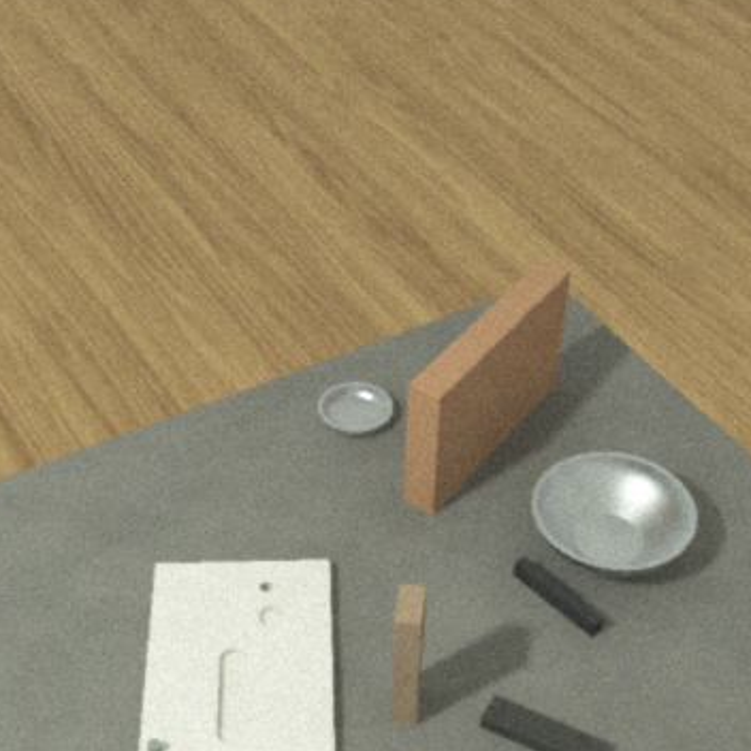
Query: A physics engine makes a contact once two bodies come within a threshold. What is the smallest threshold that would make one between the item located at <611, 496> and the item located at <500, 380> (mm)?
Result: 54
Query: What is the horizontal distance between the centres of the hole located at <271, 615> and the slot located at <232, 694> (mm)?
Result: 64
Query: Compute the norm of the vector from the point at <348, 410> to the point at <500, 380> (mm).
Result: 127
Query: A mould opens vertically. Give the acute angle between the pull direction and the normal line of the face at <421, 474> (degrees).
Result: 90
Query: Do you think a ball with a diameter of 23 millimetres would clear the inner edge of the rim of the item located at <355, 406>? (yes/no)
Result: Yes
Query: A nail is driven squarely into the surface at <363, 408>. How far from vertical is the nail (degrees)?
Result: 2
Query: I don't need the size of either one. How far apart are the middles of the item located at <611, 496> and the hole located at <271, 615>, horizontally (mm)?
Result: 233
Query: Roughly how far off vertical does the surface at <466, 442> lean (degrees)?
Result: 0
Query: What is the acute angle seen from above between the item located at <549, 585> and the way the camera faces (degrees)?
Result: 42
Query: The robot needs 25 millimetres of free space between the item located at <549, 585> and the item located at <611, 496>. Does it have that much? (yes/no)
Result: No
